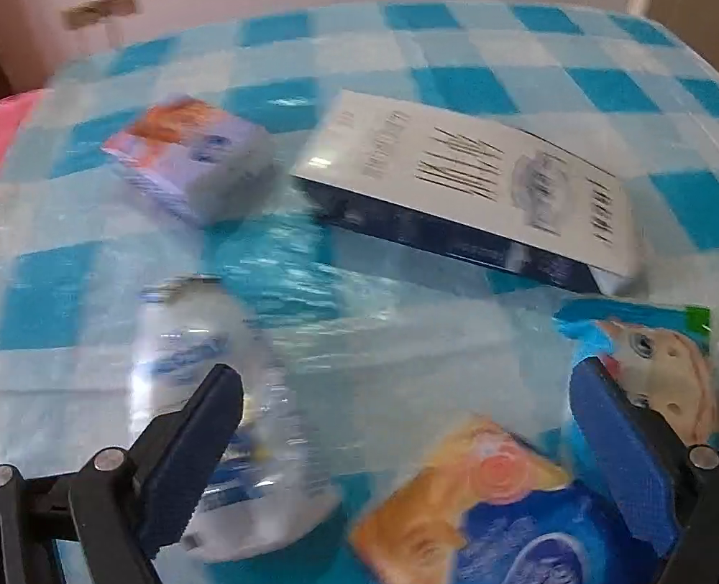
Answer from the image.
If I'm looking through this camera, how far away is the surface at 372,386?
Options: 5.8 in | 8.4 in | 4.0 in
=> 5.8 in
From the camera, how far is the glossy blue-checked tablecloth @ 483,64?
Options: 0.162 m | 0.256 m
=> 0.256 m
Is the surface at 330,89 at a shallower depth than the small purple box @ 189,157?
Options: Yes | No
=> No
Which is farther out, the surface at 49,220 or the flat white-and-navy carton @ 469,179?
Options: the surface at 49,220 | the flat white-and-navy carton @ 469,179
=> the surface at 49,220
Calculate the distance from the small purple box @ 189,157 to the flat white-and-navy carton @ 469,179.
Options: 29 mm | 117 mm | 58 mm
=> 117 mm
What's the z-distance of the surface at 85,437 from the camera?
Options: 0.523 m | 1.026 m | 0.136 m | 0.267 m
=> 0.136 m
